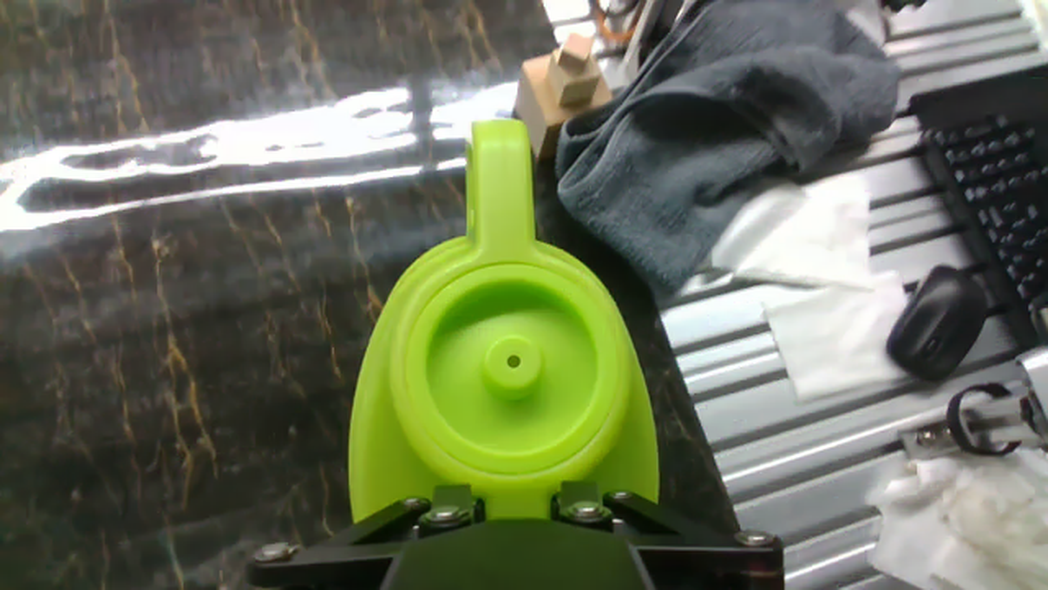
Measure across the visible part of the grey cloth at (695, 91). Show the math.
True size ≈ 13.8 cm
Opposite edges: (660, 45), (760, 175)
Size in the image = √((760 - 660)² + (175 - 45)²) = 164 px
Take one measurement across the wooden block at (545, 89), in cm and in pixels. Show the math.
True size ≈ 5.8 cm
Opposite edges: (523, 66), (571, 117)
Size in the image = √((571 - 523)² + (117 - 66)²) = 70 px
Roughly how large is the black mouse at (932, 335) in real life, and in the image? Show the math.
True size ≈ 9.7 cm
Opposite edges: (908, 371), (970, 279)
Size in the image = √((970 - 908)² + (371 - 279)²) = 111 px
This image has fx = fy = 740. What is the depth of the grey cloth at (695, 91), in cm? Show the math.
Depth = focal length · true size / size in the image = 740 · 13.8 / 164 = 62.3 cm
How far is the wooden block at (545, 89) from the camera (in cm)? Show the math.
Depth = focal length · true size / size in the image = 740 · 5.8 / 70 = 61.3 cm
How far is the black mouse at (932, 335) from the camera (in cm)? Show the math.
Depth = focal length · true size / size in the image = 740 · 9.7 / 111 = 64.7 cm
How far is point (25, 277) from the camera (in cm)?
54.5
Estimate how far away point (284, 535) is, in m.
0.52
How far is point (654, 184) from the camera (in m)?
0.59
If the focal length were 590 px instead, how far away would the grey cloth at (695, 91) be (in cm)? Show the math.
Depth = focal length · true size / size in the image = 590 · 13.8 / 164 = 49.6 cm
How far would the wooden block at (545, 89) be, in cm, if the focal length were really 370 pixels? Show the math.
Depth = focal length · true size / size in the image = 370 · 5.8 / 70 = 30.7 cm
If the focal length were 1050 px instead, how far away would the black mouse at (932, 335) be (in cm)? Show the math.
Depth = focal length · true size / size in the image = 1050 · 9.7 / 111 = 91.8 cm
